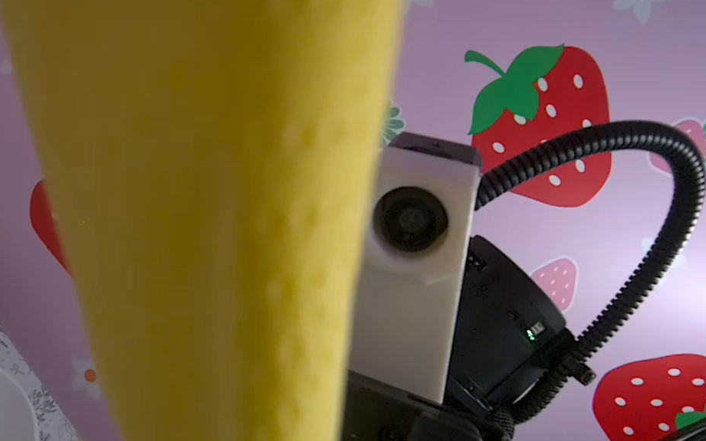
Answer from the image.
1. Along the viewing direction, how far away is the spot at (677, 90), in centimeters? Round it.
70
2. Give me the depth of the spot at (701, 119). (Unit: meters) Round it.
0.71
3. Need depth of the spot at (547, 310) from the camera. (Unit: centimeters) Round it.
24
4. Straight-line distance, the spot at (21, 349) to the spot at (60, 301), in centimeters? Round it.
9
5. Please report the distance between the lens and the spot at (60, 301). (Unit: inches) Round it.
24
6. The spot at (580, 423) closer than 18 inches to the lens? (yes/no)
no
